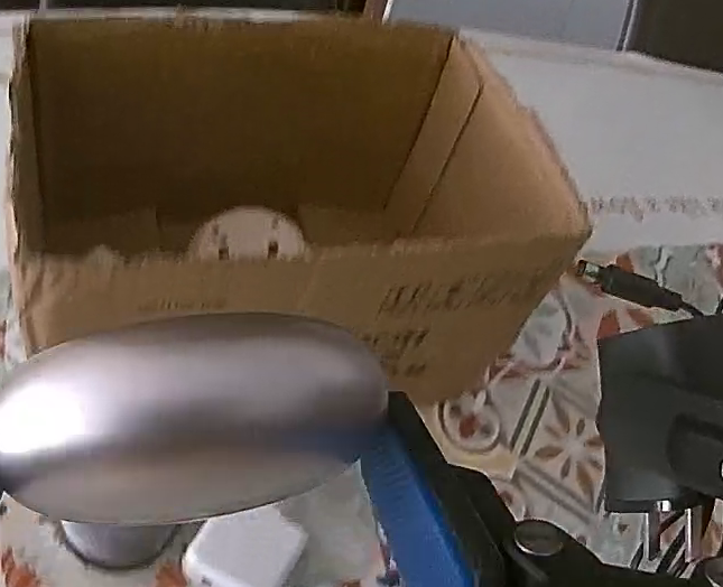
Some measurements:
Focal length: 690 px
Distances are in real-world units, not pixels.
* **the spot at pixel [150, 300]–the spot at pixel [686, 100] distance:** 73.0 cm
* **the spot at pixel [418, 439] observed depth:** 10.4 cm
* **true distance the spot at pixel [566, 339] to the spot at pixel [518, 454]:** 9.8 cm
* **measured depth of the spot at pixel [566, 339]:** 44.7 cm
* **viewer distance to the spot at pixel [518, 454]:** 38.4 cm
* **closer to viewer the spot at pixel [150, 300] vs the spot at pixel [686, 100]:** the spot at pixel [150, 300]
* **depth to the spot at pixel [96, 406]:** 8.2 cm
